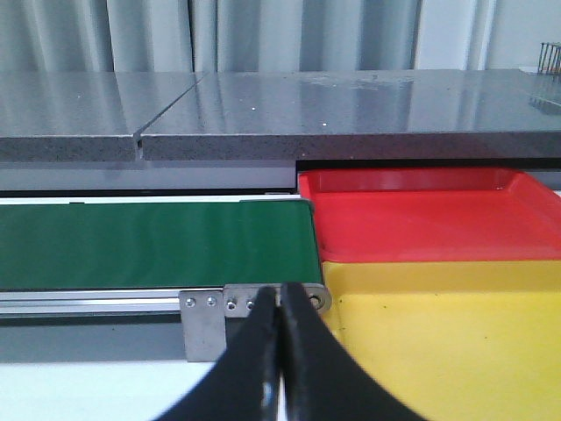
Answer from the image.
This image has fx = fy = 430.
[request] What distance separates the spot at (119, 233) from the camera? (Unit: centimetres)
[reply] 40.3 centimetres.
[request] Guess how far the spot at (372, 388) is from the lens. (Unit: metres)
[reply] 0.068 metres.
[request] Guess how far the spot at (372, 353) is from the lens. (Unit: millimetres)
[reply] 353 millimetres.
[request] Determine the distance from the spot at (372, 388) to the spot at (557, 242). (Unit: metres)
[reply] 0.539 metres.
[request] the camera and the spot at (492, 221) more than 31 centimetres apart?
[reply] Yes.
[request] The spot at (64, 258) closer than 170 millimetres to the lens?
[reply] No.
